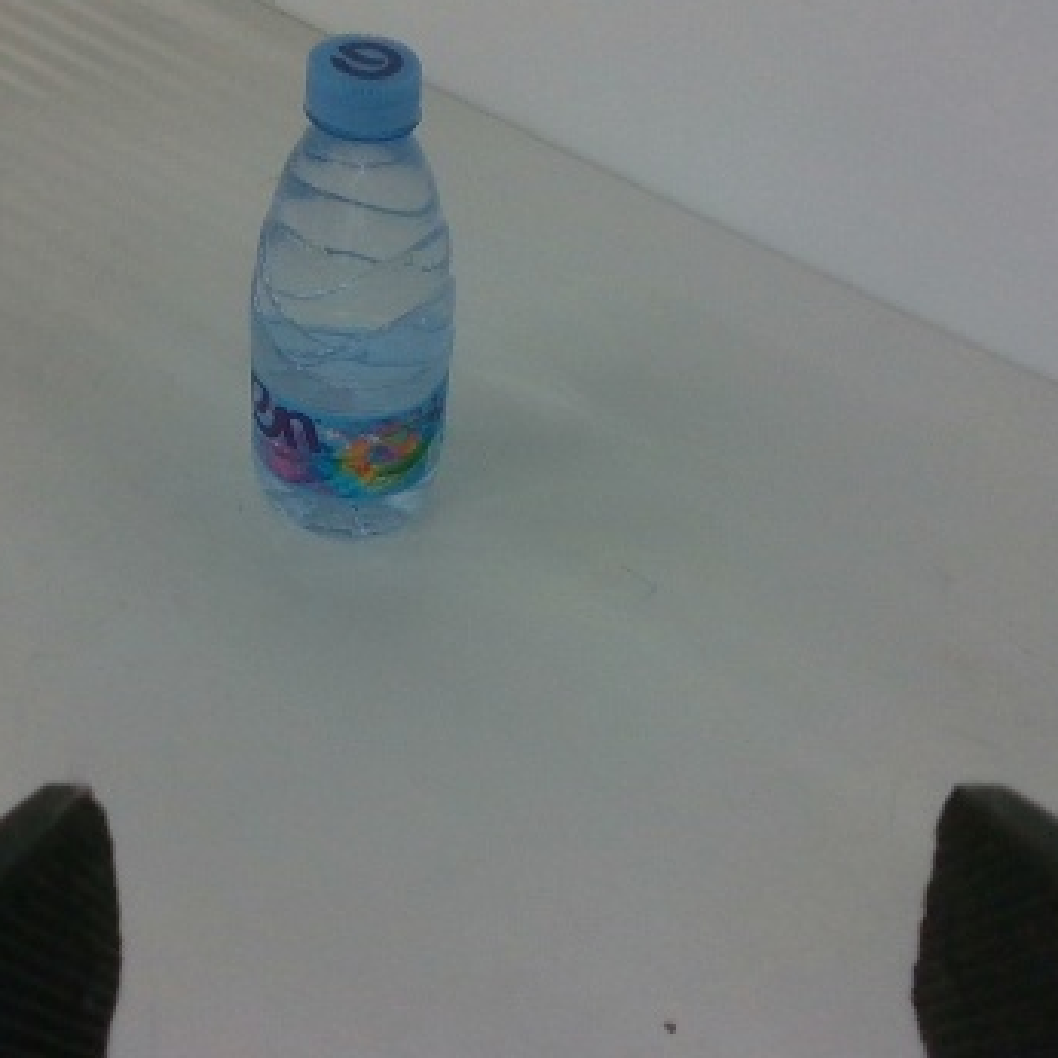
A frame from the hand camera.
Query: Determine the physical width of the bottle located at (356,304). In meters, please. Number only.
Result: 0.062
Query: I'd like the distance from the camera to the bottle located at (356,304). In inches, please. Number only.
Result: 16.1
